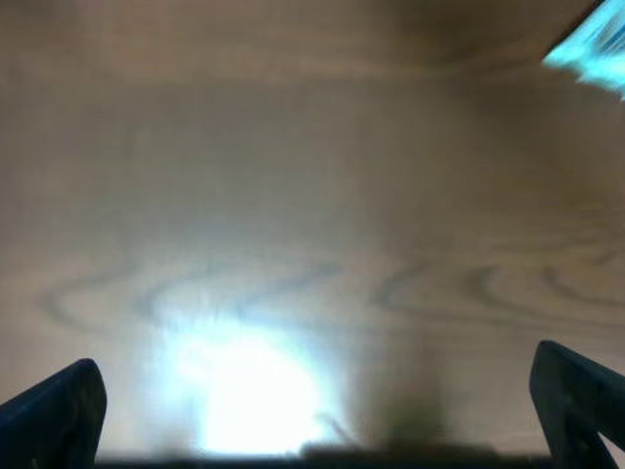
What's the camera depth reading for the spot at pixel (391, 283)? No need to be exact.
approx. 43 centimeters
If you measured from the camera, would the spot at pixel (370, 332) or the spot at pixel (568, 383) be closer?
the spot at pixel (568, 383)
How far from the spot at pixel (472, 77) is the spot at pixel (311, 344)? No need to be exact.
approx. 31 centimeters
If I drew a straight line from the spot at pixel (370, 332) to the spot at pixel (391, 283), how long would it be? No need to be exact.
approx. 5 centimeters
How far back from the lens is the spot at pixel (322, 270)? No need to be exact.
approx. 42 centimeters
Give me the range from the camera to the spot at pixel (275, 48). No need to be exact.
approx. 40 centimeters
